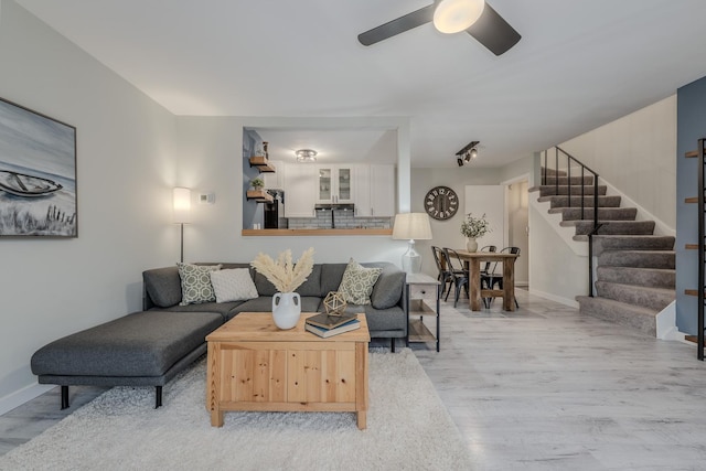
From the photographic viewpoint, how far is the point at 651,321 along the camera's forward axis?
3230 millimetres

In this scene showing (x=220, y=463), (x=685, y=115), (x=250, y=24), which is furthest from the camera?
(x=685, y=115)

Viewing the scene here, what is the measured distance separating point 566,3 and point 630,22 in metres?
0.59

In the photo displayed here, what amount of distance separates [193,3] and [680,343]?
5.16m

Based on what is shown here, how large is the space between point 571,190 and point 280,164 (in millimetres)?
5357

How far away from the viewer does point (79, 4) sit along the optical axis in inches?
74.7

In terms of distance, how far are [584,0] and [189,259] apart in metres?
4.28

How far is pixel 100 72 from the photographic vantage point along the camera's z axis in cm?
252

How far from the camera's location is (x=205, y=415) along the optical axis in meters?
1.79

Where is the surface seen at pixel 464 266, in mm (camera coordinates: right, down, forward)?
(1866, 515, 4945)

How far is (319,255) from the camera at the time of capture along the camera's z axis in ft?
12.2

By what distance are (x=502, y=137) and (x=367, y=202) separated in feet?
8.23

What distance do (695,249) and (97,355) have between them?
4.97m

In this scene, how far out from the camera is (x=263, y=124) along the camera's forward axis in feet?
12.1

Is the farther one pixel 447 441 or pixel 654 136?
pixel 654 136

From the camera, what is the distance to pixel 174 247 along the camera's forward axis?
3.55 metres

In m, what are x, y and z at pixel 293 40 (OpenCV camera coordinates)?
(-0.45, -1.47, 2.24)

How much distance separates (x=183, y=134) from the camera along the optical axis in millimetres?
3635

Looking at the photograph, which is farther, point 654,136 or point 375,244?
point 654,136

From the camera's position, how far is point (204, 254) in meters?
3.64

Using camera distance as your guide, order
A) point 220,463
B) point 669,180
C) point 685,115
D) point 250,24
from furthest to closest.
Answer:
point 669,180
point 685,115
point 250,24
point 220,463

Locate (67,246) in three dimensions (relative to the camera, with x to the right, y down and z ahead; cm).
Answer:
(-214, 8, 223)

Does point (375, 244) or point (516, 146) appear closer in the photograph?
point (375, 244)
